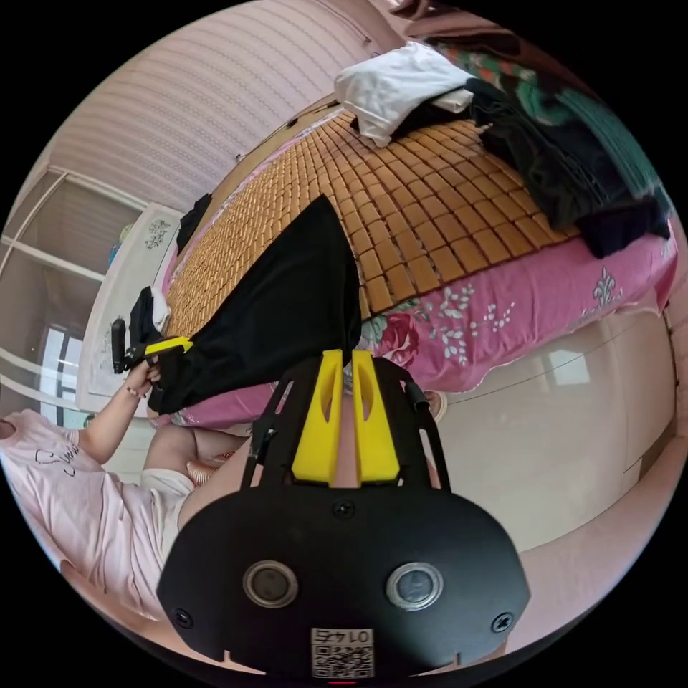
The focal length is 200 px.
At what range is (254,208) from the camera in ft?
1.668

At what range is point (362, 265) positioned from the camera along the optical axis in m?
0.235

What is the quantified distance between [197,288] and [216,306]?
0.288 meters

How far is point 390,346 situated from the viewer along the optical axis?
21.1cm

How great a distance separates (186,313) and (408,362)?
2.625 ft

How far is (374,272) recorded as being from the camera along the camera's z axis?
223 millimetres

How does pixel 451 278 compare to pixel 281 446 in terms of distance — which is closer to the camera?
pixel 281 446

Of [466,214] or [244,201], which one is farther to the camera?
[244,201]

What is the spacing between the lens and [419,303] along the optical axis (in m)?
0.192

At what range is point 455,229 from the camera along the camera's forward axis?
17.9cm

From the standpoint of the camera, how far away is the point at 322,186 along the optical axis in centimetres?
32.5

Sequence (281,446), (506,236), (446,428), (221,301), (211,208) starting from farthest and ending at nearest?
1. (211,208)
2. (446,428)
3. (221,301)
4. (506,236)
5. (281,446)

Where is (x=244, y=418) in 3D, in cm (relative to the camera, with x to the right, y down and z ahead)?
(-21.2, 13.9, 37.3)

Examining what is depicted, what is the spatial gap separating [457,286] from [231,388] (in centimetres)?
38.2

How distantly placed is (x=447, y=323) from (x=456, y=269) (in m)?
0.055

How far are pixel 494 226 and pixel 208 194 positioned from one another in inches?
88.53

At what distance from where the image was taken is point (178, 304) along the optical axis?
0.740 metres

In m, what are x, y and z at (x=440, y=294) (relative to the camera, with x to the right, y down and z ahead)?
(0.093, -0.055, 0.181)

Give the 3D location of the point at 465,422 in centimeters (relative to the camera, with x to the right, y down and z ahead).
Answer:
(41.7, 25.0, 60.7)

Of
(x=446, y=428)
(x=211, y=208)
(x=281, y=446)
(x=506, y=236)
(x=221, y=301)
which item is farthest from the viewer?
(x=211, y=208)

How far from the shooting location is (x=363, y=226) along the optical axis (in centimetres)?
24.7

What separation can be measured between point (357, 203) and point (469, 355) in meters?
0.268

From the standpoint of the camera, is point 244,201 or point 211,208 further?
point 211,208
